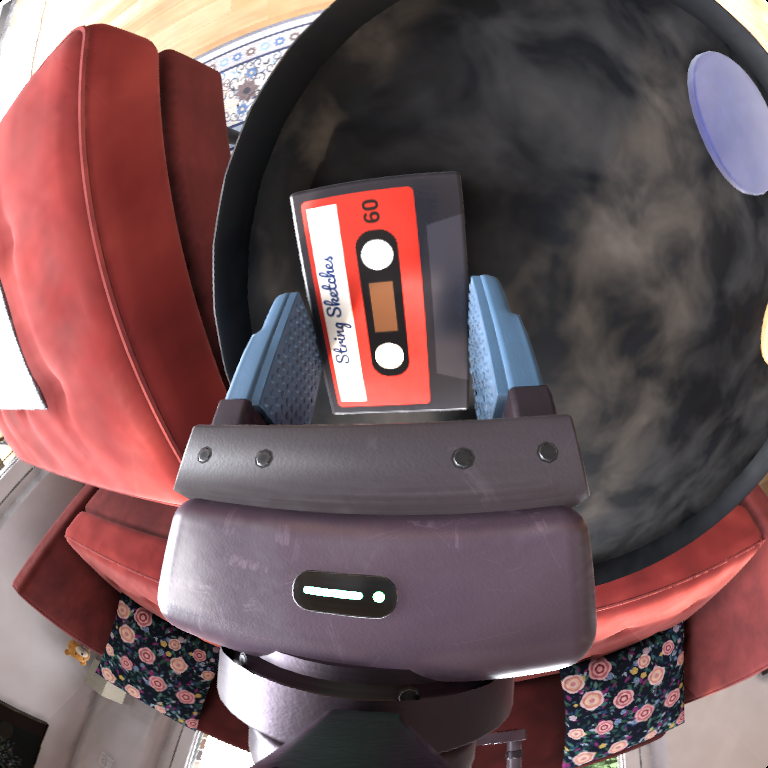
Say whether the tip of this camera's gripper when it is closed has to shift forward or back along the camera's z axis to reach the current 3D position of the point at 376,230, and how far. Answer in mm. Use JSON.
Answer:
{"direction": "back", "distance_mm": 19}

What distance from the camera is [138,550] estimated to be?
53.9cm

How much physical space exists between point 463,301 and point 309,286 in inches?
2.38

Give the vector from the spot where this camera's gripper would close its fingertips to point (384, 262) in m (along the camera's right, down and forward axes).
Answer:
(-0.002, -0.019, -0.013)

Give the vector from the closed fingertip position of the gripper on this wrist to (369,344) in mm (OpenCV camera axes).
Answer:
(-8, 10, 4)

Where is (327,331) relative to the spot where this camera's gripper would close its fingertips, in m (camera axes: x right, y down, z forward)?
(-0.025, 0.004, 0.003)

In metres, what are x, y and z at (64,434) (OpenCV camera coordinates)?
(-0.391, 0.062, 0.260)

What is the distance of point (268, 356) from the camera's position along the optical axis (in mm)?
99

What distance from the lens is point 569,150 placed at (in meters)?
0.100

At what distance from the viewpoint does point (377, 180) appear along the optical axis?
0.330 ft

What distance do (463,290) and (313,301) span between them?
0.193ft

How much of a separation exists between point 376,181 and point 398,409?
96 mm

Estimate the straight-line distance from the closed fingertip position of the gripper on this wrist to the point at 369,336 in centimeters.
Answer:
1.1

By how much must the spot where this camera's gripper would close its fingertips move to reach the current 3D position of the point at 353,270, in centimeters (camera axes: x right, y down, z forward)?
(-1.4, -1.7, -1.1)

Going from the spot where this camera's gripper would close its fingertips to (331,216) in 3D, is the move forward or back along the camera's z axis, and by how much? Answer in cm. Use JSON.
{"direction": "back", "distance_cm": 2.0}

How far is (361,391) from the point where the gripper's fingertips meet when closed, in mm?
35

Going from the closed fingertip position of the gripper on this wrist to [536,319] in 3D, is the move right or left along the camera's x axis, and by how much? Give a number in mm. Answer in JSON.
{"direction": "right", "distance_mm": 71}

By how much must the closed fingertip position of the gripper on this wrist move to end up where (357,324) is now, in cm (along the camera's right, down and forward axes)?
(-1.3, 0.2, 0.0)

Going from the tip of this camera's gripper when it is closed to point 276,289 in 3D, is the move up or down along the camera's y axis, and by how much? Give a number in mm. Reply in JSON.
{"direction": "up", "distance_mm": 20}

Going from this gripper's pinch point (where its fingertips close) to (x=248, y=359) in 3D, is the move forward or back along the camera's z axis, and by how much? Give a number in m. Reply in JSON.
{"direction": "back", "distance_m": 0.030}
